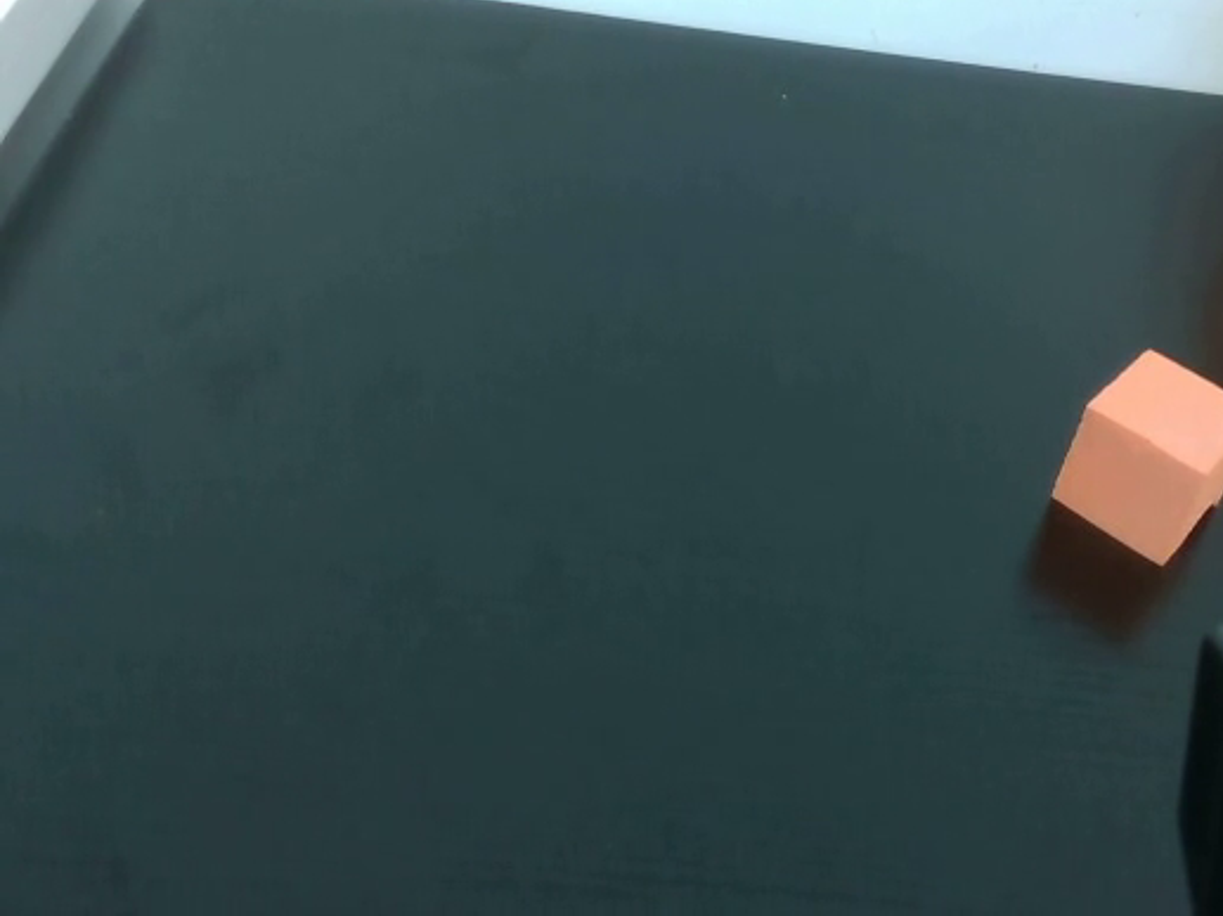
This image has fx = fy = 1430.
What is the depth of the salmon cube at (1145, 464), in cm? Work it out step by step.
Actual span: about 5.2 cm
Edge pixels: (1106, 533), (1197, 375)
Span in the image = sqrt((1197 - 1106)^2 + (533 - 375)^2) = 182 px
Distance = focal length * actual span / span in the image = 1430 * 5.2 / 182 = 40.9 cm
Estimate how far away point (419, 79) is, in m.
0.550
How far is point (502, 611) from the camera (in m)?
0.355
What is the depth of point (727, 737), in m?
0.337
